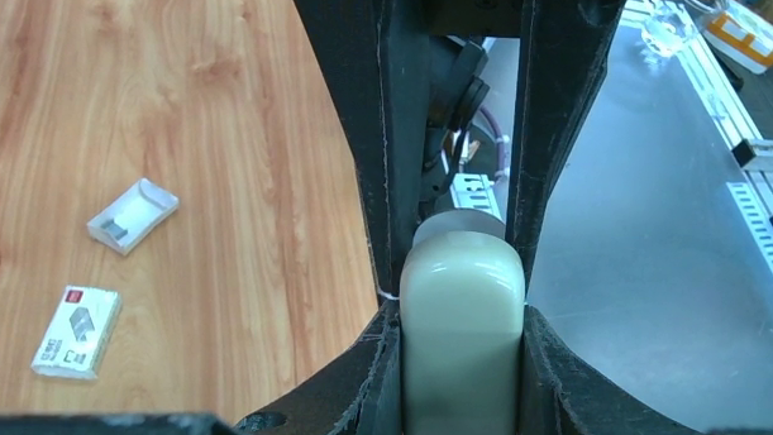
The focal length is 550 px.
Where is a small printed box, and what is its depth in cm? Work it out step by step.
Pixel: (70, 353)
Opposite edges: (62, 376), (92, 287)
Apparent size = sqrt((92 - 62)^2 + (376 - 287)^2) = 94 px
Actual size: about 5.6 cm
Distance = focal length * actual size / apparent size = 550 * 5.6 / 94 = 32.8 cm
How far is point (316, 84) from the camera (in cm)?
53.1
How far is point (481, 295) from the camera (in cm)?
11.6
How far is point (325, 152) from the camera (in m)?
0.49
